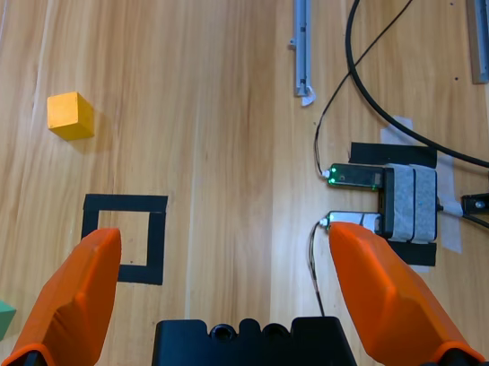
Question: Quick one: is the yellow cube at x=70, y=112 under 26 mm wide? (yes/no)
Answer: No.

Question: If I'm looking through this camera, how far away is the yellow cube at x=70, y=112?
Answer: Around 404 mm.

